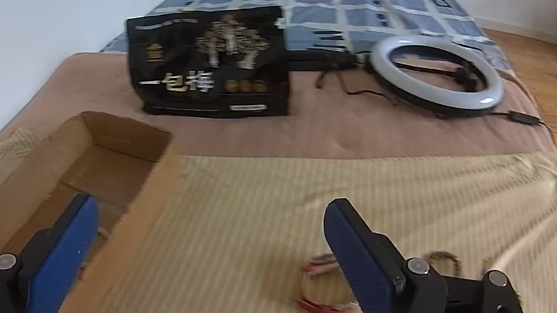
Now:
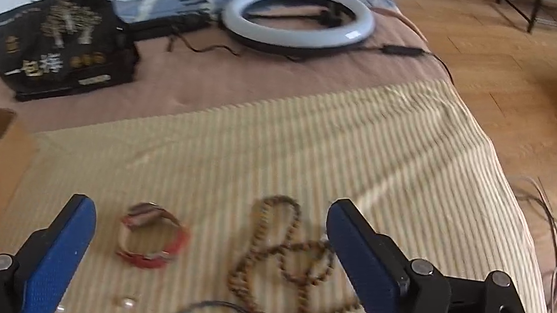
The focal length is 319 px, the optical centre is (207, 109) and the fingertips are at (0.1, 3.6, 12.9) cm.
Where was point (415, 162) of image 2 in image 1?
[537, 228]
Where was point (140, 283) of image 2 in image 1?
out of view
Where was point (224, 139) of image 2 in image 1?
[392, 192]
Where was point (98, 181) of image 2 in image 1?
[264, 222]
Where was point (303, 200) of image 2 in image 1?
[460, 257]
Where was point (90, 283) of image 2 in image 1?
out of view
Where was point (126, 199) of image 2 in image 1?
[299, 245]
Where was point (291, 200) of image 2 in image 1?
[453, 256]
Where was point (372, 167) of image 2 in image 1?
[508, 230]
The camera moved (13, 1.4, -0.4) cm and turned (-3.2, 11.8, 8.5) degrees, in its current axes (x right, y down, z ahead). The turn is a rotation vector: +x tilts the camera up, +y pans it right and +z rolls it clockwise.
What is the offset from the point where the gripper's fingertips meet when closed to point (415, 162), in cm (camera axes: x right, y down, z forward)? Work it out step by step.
In image 1: (537, 228)
Lens distortion: too large to triangulate
Depth ≈ 27.1 cm
Right of the camera ≈ 21.1 cm
Down from the camera ≈ 5.4 cm
Offset = (right, down, depth) - fingertips = (21.1, 5.4, 27.1) - (0.1, 3.6, 12.9) = (21.0, 1.8, 14.2) cm
Between the fingers? no
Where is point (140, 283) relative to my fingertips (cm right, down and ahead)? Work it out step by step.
In image 1: out of view, so can't triangulate
Depth ≈ 23.8 cm
Right of the camera ≈ -5.7 cm
Down from the camera ≈ 14.8 cm
Offset = (right, down, depth) - fingertips = (-5.7, 14.8, 23.8) - (0.1, 3.6, 12.9) = (-5.8, 11.2, 10.9) cm
Between the fingers? no
